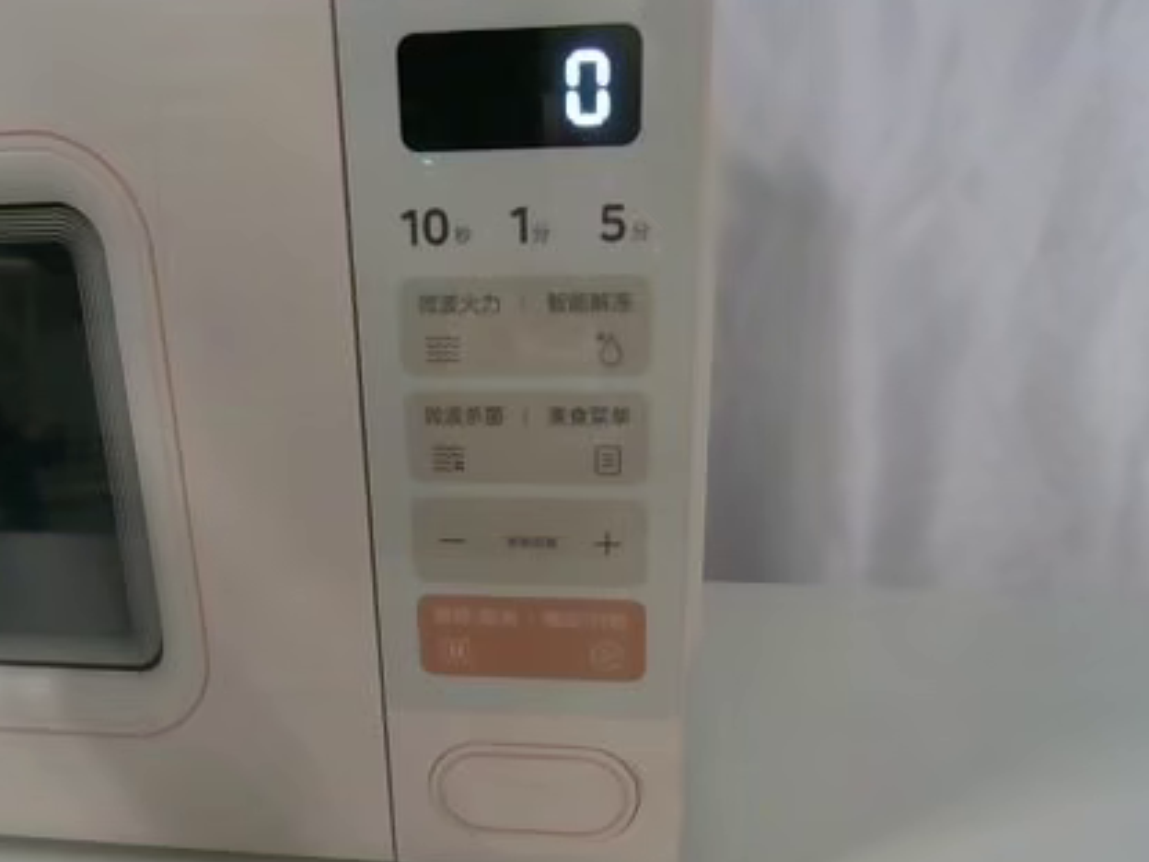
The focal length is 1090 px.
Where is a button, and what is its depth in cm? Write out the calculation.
Location: (534, 791)
Edges: (429, 784), (638, 795)
Size in the image = √((638 - 429)² + (795 - 784)²) = 209 px
Actual size ≈ 5.8 cm
Depth = focal length × actual size / size in the image = 1090 × 5.8 / 209 = 30.2 cm
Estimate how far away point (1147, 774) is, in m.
0.377
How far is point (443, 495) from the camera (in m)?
0.270
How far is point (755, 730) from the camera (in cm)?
41.0
